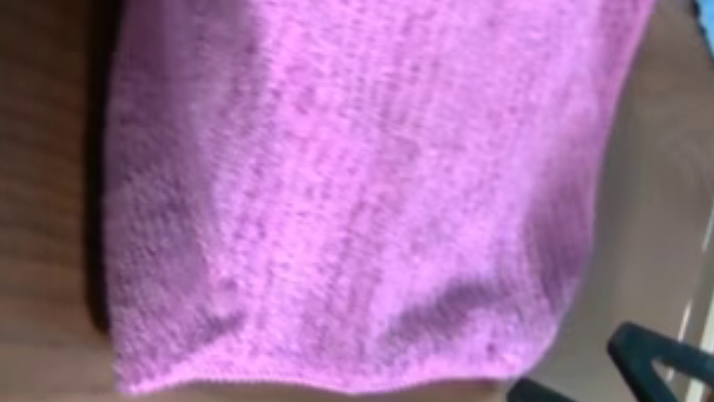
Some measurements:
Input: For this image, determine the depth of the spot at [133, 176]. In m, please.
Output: About 0.120 m.
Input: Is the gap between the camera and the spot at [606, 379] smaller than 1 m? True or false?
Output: true
